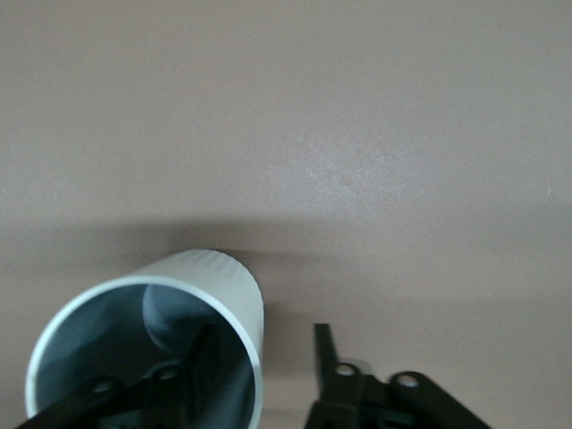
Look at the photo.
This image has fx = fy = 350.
<question>How far is the cup @ 152,349 from me, looking through this camera?
A. 201 mm B. 93 mm</question>
<answer>A.</answer>
<question>How far apart are the cup @ 152,349 and the spot at pixel 313,114 in real space, point to point?
A. 281 mm B. 168 mm</question>
<answer>B.</answer>
<question>Along the viewing direction, how far away is the spot at pixel 458,45?
A. 207 mm B. 62 mm C. 113 mm</question>
<answer>A.</answer>
<question>Checking: how far is the spot at pixel 185,295 from my camera right now?
A. 441 mm B. 207 mm</question>
<answer>B.</answer>
